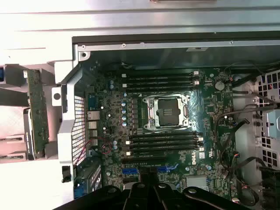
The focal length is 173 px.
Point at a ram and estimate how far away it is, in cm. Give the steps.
Location: (38, 115)
Opposite edges: (34, 69), (42, 157)
Apparent size = sqrt((42 - 34)^2 + (157 - 69)^2) = 88 px
Physical size ≈ 16.4 cm
Distance = focal length * physical size / apparent size = 173 * 16.4 / 88 = 32.2 cm
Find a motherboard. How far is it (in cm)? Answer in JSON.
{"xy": [210, 110], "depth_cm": 36.4}
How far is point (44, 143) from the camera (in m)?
0.334
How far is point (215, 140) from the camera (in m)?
0.363
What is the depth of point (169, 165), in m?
0.358
